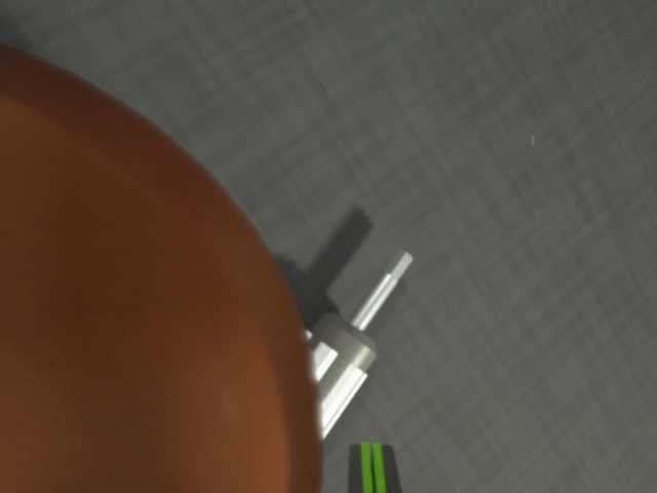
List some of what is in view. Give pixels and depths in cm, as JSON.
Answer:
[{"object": "can", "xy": [138, 310], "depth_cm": 3.1}]

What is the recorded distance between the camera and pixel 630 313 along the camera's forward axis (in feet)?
0.68

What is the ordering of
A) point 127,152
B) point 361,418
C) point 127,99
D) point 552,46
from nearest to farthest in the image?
point 127,152 < point 127,99 < point 361,418 < point 552,46

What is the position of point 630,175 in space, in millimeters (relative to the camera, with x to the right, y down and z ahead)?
(134, -32, 205)

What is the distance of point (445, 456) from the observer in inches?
7.11

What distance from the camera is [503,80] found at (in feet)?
0.60

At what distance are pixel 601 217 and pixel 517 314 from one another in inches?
2.31

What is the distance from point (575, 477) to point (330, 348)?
0.461 ft

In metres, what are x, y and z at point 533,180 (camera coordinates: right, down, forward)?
(0.084, -0.027, 0.189)

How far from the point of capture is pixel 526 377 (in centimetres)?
19.1

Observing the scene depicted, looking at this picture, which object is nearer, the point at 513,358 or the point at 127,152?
the point at 127,152

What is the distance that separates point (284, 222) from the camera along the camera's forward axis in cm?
15.8

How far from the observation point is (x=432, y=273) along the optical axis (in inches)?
6.94

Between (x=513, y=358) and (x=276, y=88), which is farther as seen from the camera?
(x=513, y=358)

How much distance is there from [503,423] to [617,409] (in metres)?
0.06

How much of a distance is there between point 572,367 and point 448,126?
0.380 ft

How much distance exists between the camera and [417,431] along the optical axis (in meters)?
0.18

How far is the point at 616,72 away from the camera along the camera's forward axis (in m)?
0.20
